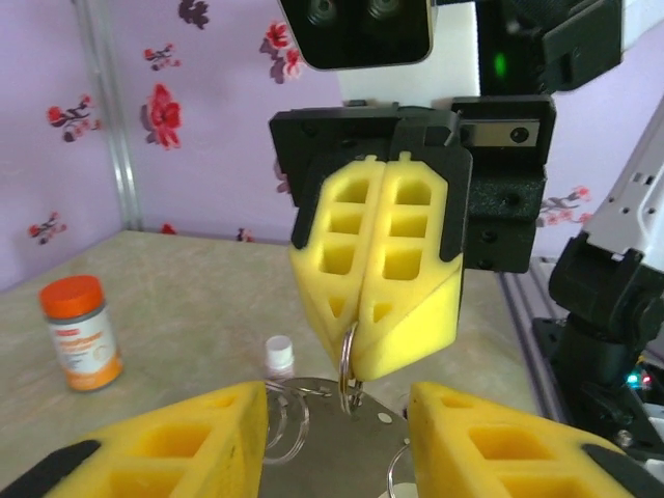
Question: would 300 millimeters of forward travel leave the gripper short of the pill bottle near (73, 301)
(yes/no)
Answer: No.

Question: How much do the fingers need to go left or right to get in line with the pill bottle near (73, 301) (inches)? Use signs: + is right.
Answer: -9.5

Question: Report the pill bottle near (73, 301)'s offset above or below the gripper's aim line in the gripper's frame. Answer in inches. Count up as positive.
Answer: -5.9

